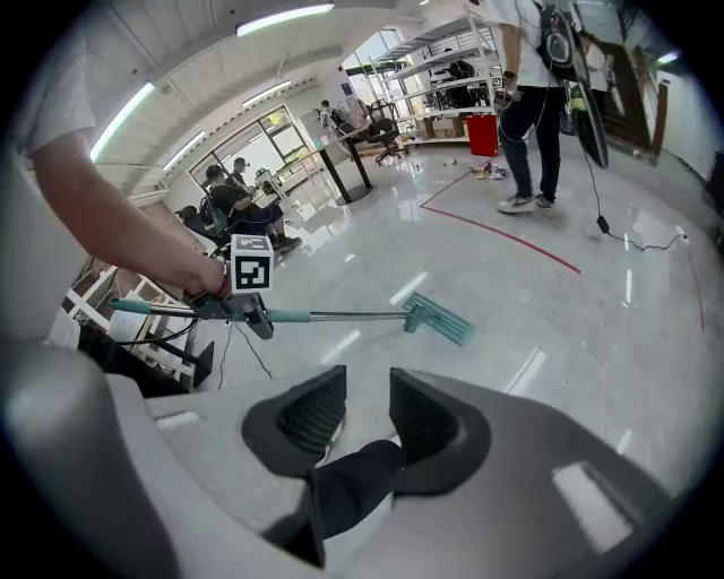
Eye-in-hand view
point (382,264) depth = 104.8 cm
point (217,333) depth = 136.5 cm
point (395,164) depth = 215.7 cm
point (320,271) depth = 126.8 cm
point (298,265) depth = 148.3 cm
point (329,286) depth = 113.1 cm
